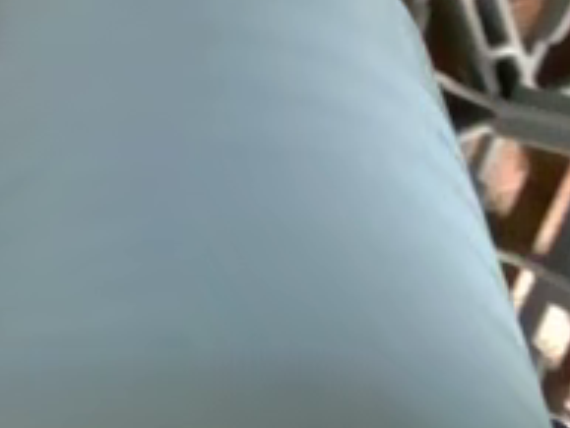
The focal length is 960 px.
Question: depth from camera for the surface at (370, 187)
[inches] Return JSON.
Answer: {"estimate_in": 3}

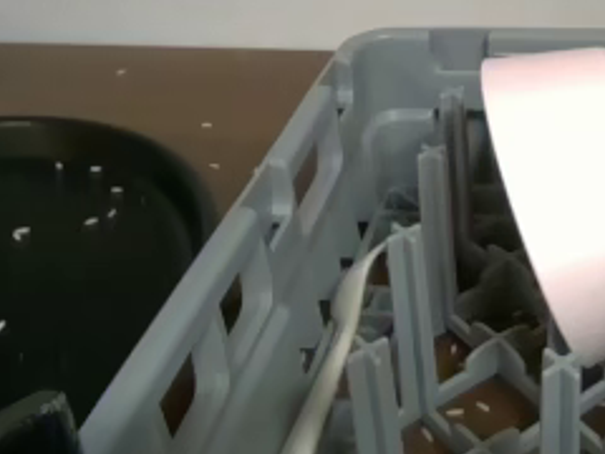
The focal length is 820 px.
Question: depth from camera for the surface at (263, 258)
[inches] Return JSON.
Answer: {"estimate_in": 11}

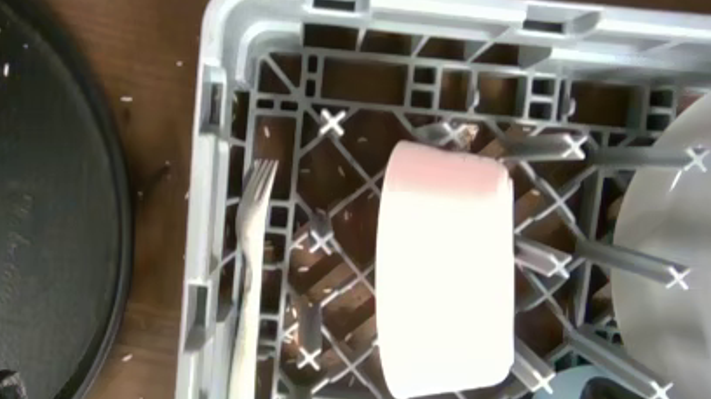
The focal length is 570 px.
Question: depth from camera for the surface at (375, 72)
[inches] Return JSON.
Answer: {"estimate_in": 13}

